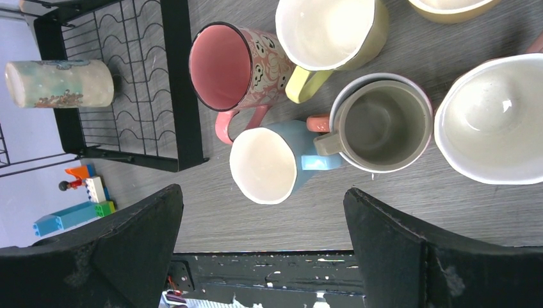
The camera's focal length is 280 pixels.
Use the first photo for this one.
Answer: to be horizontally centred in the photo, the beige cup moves left.
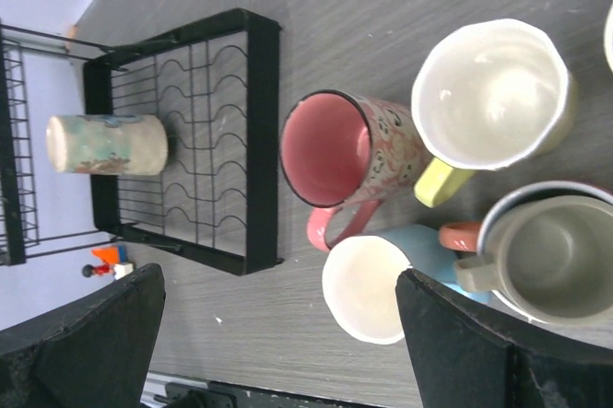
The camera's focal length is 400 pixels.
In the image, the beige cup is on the right.
